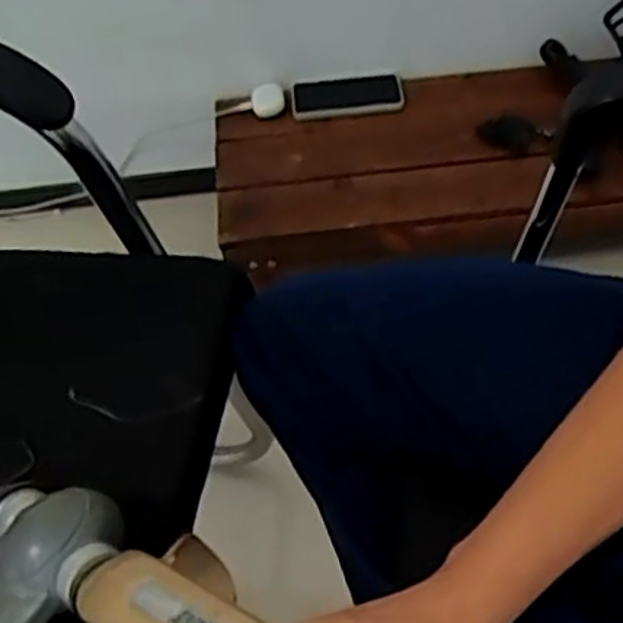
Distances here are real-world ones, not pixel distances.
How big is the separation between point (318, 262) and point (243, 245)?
10.8cm

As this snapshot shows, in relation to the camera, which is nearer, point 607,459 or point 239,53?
point 607,459

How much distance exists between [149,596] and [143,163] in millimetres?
998

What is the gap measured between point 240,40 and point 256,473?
1.920ft

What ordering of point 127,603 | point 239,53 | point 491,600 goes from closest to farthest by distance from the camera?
1. point 491,600
2. point 127,603
3. point 239,53

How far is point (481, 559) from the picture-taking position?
0.379 m

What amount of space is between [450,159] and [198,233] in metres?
0.547

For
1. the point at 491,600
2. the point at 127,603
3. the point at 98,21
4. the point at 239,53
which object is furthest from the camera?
the point at 239,53

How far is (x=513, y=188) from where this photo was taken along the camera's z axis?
111.0 centimetres

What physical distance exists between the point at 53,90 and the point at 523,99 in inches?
30.64

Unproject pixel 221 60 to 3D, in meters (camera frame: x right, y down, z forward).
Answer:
(-0.122, -0.351, 1.161)

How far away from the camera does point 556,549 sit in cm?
37.9

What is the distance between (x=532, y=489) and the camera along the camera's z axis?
15.39 inches

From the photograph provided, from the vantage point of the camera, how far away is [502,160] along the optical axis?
3.714 feet

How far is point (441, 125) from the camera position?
1167 millimetres

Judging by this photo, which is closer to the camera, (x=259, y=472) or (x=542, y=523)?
(x=542, y=523)

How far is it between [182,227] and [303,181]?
0.406m

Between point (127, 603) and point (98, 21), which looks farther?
point (98, 21)

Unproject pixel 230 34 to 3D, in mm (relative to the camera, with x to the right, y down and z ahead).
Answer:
(-105, -373, 1114)

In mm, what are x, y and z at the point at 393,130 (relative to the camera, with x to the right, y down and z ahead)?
(122, -265, 1181)

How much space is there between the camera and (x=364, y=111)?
120.5 cm

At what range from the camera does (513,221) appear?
1.100m

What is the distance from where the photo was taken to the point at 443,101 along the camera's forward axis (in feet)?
3.949
